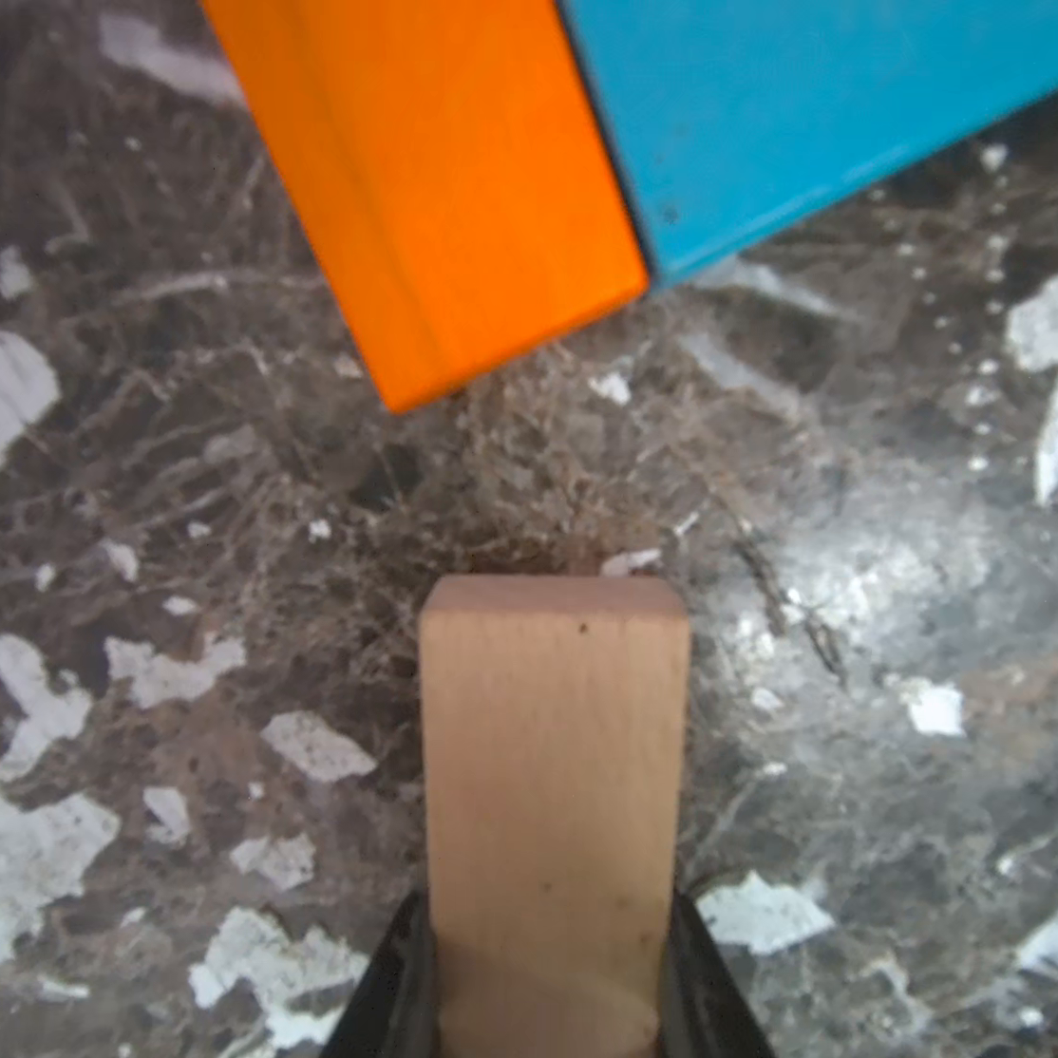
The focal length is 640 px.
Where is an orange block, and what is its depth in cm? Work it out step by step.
Pixel: (418, 104)
Endpoints: (296, 209), (580, 82)
Apparent size = √((580 - 296)² + (209 - 82)²) = 311 px
Real size ≈ 2.7 cm
Distance from the camera = focal length · real size / apparent size = 640 · 2.7 / 311 = 5.6 cm
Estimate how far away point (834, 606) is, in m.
0.082
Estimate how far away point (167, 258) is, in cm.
7.3
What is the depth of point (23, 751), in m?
0.091
